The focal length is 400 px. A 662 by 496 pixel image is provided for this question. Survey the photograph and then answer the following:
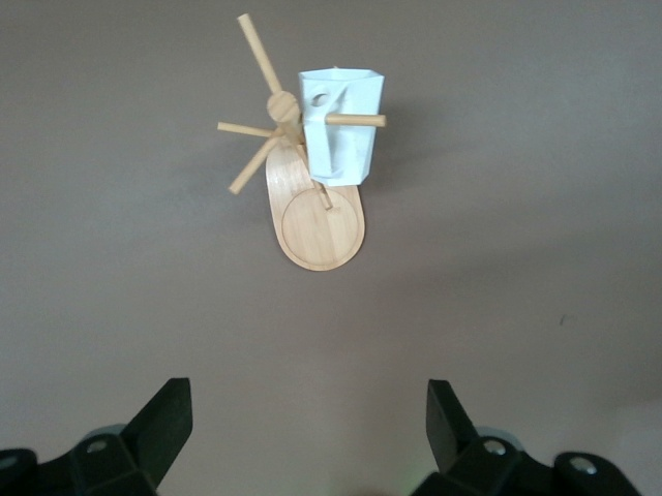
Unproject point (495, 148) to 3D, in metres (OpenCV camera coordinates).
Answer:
(0.250, -0.161, 0.618)

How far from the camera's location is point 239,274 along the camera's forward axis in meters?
0.640

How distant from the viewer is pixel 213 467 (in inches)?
26.95

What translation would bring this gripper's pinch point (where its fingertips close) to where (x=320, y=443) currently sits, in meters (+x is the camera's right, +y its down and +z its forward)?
(-0.014, 0.264, 0.516)

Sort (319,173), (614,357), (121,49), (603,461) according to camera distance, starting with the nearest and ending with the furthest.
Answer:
(603,461) < (319,173) < (121,49) < (614,357)

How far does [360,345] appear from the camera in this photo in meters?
0.658

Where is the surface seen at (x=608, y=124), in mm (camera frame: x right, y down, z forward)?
(424, -198, 614)

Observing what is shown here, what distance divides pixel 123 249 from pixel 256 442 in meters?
0.388

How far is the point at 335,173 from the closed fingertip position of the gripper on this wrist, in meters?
0.288

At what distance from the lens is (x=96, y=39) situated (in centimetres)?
59.1

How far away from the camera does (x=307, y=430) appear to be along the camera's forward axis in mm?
677

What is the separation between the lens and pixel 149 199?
623 mm

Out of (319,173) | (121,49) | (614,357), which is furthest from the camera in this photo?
(614,357)

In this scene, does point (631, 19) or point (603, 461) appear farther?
point (631, 19)

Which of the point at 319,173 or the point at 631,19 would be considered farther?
the point at 631,19

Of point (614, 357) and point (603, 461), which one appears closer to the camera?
point (603, 461)

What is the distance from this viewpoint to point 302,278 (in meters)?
0.642

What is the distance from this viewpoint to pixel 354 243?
62.0 centimetres

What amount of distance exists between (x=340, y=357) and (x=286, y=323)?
106 mm

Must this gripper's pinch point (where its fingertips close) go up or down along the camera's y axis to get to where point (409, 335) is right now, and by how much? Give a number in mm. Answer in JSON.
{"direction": "down", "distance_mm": 73}

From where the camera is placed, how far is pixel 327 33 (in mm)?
593

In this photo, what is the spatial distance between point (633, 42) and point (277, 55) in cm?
53.4

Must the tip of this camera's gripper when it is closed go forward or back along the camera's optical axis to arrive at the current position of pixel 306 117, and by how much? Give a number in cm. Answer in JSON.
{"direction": "forward", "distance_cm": 19.5}

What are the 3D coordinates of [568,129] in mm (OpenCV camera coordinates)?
(362, -190, 615)

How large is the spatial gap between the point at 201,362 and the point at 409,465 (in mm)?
396

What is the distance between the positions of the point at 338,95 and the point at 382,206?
29.0cm

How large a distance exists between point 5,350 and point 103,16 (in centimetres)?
55.2
